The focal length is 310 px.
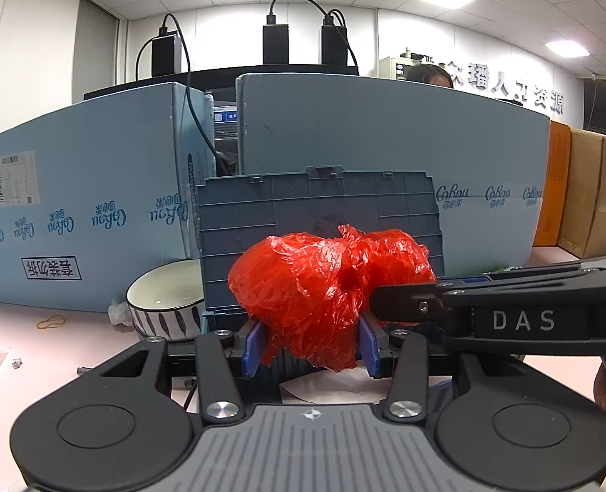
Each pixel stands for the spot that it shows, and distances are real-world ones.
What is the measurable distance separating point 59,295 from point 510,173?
0.70 metres

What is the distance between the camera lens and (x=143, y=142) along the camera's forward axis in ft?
0.95

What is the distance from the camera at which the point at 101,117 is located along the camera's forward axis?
10.80 inches

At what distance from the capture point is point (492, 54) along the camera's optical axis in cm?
343.1

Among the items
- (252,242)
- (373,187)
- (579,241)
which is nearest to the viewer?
(252,242)

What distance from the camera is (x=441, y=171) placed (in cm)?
35.7

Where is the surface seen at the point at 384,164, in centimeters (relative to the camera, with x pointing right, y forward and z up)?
(9.3, 34.2, 9.5)

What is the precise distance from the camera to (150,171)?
305 millimetres

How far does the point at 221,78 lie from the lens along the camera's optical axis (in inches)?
14.78

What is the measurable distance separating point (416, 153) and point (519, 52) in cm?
549.3

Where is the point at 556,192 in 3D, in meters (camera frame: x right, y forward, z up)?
(0.566, 0.519, 0.121)

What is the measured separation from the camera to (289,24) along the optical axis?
3307 millimetres

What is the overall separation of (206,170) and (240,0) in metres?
4.05

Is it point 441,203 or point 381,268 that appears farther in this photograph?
point 441,203

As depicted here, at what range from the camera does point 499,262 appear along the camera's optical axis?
0.43 m

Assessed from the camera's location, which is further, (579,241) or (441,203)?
(579,241)

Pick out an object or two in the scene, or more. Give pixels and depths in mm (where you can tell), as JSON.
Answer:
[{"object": "crumpled red plastic bag", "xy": [314, 295], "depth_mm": 129}, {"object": "striped ceramic bowl", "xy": [165, 304]}, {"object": "rubber band", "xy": [51, 322]}, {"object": "open grey-blue storage box", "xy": [319, 216], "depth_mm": 248}]

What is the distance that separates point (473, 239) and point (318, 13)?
418.2cm
